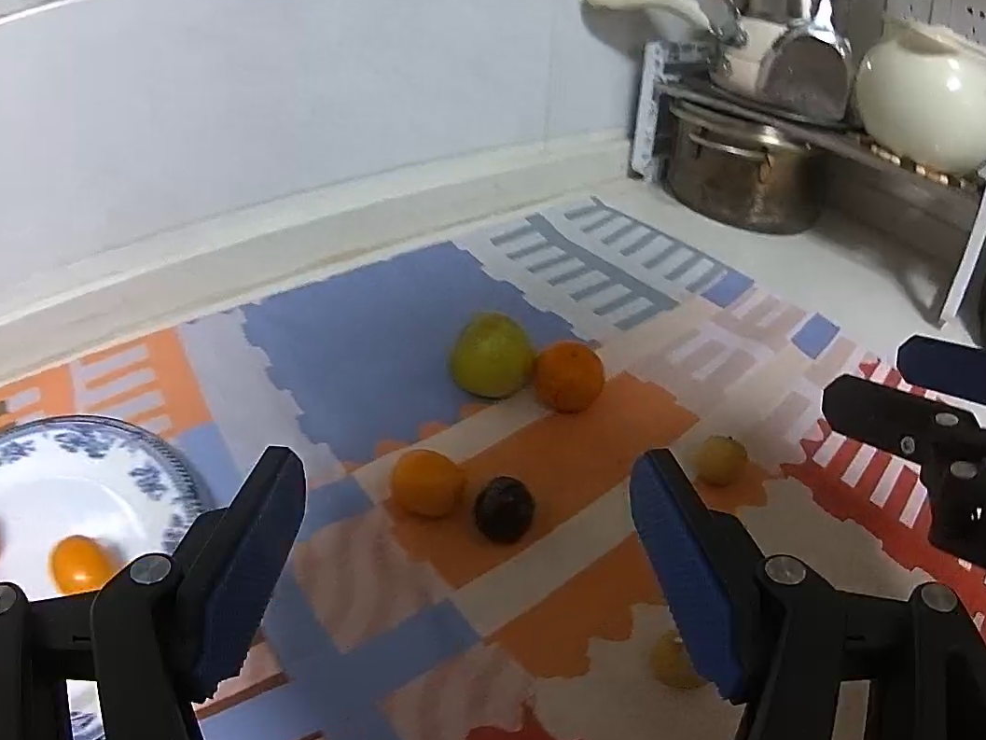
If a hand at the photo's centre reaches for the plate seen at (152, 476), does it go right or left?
left
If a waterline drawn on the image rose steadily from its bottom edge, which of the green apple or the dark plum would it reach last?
the green apple
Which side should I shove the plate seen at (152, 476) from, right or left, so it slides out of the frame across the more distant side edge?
left
